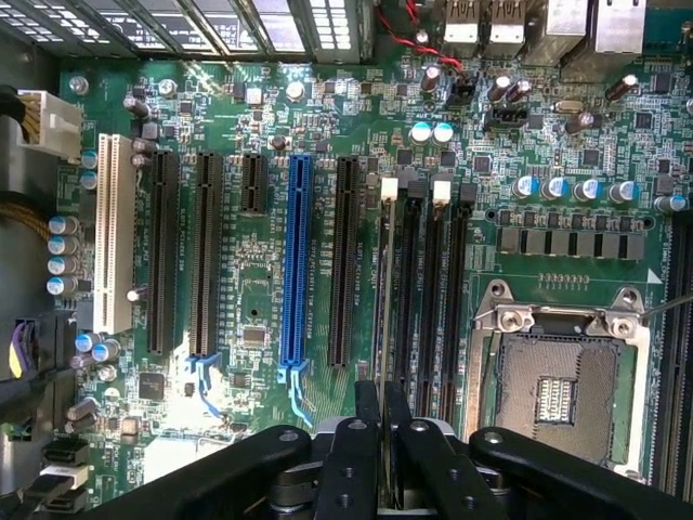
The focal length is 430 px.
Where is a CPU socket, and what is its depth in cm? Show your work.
Location: (559, 381)
Edges: (467, 367), (646, 383)
Size in the image = √((646 − 467)² + (383 − 367)²) = 180 px
Real size ≈ 7.7 cm
Depth = focal length × real size / size in the image = 430 × 7.7 / 180 = 18.4 cm
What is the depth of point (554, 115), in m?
0.182
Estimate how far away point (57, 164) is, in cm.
19.7
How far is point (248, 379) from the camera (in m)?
0.195
